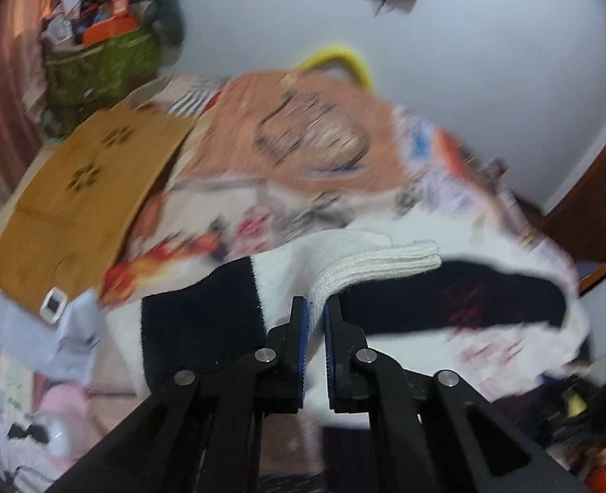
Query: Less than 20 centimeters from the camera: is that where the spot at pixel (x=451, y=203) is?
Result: No
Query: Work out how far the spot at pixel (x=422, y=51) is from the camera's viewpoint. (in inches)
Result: 38.3 inches
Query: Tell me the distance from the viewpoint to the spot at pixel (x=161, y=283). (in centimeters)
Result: 24.2 centimeters
